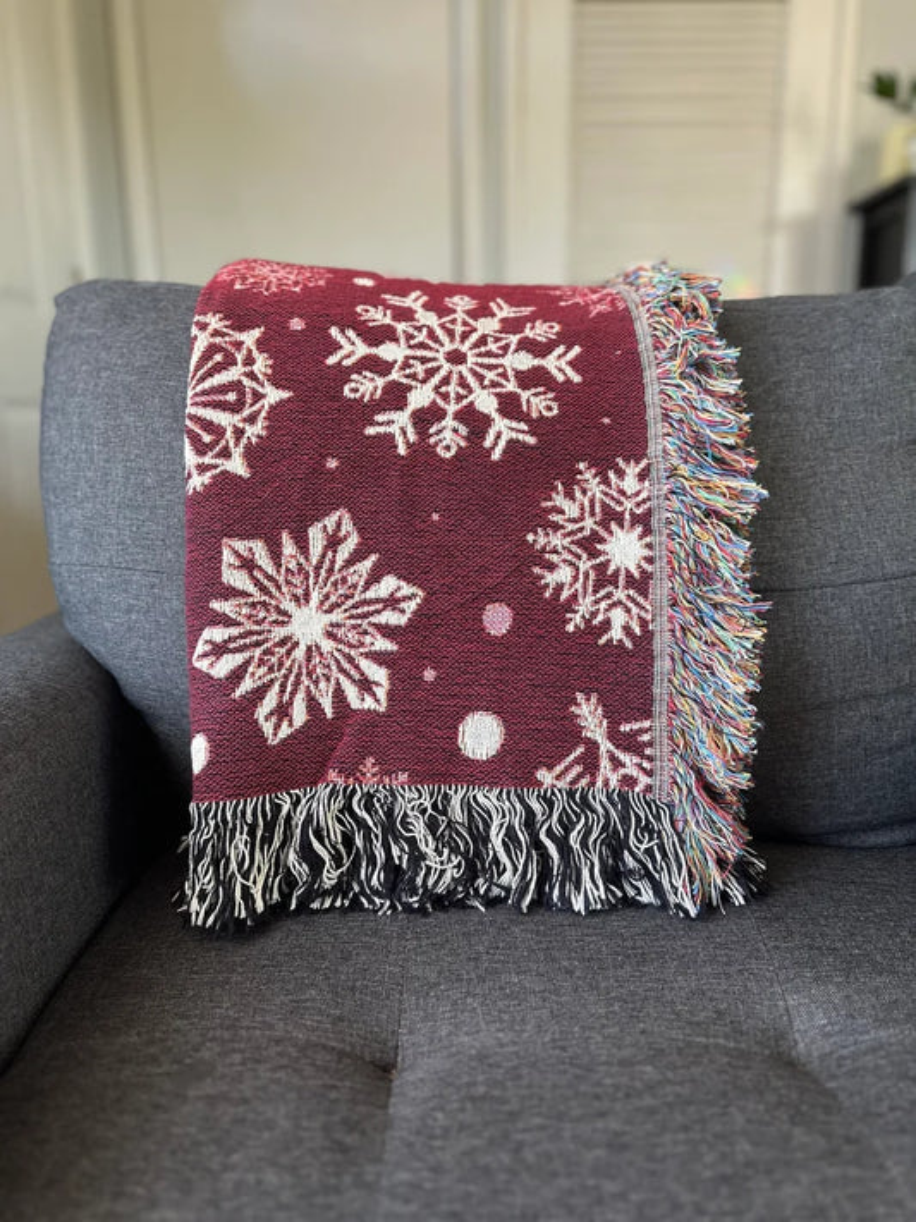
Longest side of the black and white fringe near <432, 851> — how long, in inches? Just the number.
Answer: 16.0
